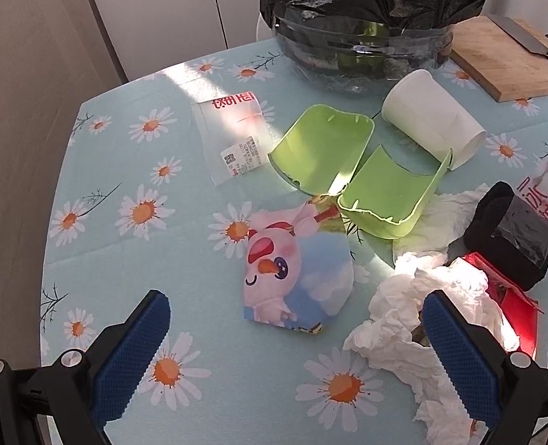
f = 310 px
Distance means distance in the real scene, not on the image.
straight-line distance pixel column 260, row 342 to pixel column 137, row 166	23.6 cm
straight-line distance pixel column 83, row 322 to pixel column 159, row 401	10.6 cm
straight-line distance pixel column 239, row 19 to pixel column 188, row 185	122.9 cm
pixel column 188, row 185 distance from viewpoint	30.3 cm
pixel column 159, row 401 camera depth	20.1 cm
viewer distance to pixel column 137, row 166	32.8 cm
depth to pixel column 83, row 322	24.0 cm
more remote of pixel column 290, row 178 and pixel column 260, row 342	pixel column 290, row 178
